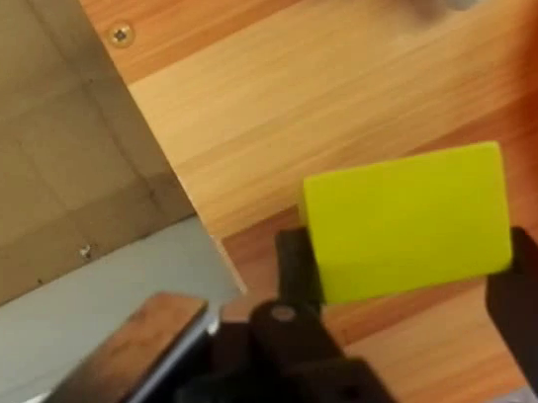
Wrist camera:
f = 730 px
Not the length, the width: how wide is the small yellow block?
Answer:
1.1 inches
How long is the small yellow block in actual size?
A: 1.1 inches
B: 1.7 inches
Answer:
B
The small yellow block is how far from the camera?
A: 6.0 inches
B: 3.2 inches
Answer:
A
